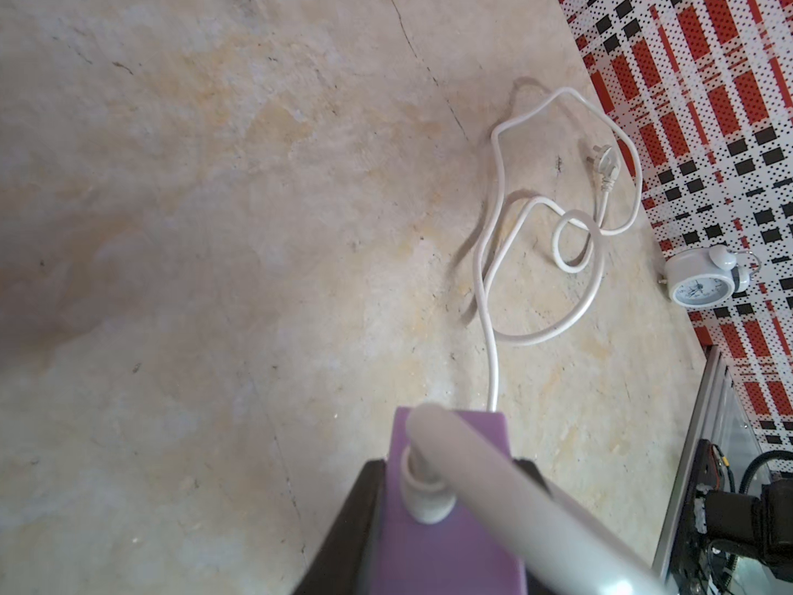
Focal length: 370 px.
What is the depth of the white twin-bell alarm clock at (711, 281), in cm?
56.1
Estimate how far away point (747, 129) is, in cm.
54.6
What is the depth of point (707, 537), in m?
0.430
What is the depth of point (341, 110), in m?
0.269
